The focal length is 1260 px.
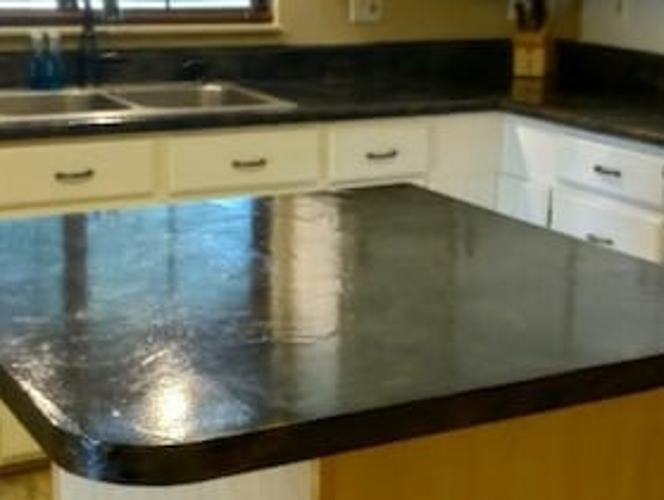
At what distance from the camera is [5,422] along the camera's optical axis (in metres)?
3.16

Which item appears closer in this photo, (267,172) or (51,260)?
(51,260)

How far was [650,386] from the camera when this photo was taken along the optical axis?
53.7 inches

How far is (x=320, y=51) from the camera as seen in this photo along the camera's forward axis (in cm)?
403

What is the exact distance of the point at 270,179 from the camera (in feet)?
11.1

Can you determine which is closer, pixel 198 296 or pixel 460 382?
pixel 460 382

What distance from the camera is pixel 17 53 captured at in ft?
11.8

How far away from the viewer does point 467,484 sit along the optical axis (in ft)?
4.46

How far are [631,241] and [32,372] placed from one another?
2216mm

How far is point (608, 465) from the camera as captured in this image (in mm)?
1457

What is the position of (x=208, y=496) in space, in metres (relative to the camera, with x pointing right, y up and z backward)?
(-0.15, -0.30, -1.54)

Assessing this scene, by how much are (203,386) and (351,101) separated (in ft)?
7.87

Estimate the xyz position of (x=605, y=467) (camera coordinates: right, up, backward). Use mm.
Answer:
(319, -254, -1455)

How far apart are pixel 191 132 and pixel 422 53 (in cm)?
123

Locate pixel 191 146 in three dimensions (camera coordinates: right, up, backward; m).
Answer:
(-0.36, 0.27, -3.24)

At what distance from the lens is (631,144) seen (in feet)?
10.5

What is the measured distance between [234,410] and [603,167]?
2301mm

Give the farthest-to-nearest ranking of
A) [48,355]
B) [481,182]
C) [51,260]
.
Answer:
[481,182] → [51,260] → [48,355]

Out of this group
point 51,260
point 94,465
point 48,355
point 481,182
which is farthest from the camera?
point 481,182

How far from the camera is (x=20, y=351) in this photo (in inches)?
53.0

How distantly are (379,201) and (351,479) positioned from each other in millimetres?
900

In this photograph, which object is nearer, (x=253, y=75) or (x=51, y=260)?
(x=51, y=260)

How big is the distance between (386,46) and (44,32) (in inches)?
44.6
